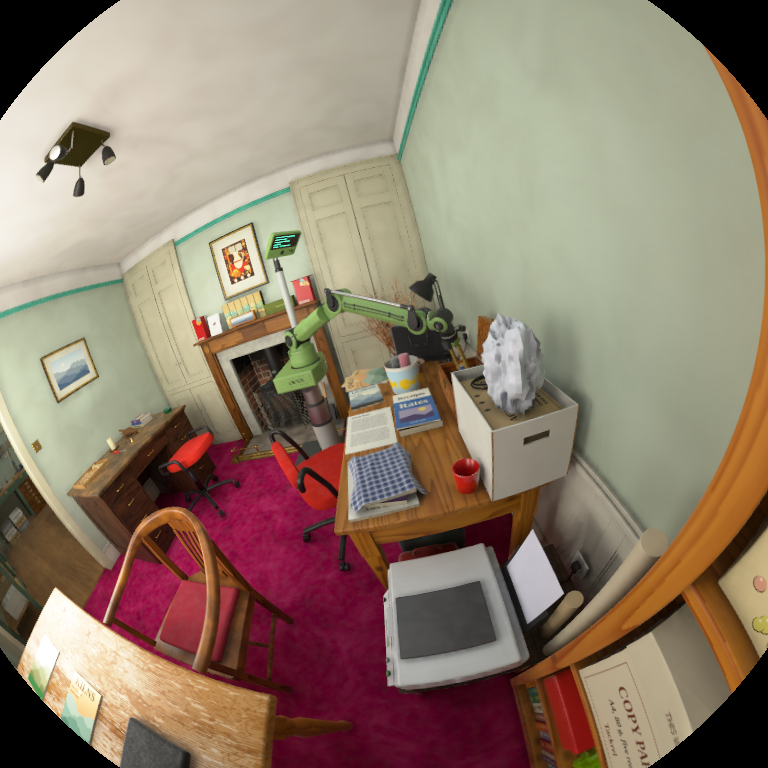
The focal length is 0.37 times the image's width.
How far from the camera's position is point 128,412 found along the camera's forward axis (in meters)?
2.127

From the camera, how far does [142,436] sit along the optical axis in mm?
1795

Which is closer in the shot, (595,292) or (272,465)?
(595,292)

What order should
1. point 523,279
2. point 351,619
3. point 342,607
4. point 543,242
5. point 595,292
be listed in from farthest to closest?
point 342,607 > point 351,619 > point 523,279 > point 543,242 > point 595,292

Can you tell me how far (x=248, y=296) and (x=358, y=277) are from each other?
3.481 feet

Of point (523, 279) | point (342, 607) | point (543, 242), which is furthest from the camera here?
point (342, 607)

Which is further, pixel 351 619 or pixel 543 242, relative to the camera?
pixel 351 619

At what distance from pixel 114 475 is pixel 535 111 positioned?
2.774m

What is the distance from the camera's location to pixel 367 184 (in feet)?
6.751

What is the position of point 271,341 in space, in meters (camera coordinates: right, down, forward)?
(-1.100, -0.416, 2.577)

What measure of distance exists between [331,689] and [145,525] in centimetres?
108.7

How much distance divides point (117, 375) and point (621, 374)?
3.722m

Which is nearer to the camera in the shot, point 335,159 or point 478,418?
point 478,418

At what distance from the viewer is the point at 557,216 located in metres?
0.518

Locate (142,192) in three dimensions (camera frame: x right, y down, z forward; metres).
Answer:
(-1.793, -1.422, 1.172)

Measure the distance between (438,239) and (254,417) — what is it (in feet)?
8.410

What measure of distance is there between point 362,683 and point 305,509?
1282 mm

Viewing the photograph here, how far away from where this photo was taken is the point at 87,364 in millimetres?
1628

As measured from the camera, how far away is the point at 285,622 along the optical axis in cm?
100.9

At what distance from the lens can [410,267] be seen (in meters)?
2.379

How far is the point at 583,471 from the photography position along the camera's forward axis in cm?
63.8

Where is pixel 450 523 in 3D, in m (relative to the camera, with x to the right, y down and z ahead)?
(0.207, 0.435, 0.786)

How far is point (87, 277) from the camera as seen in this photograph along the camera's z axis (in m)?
1.598
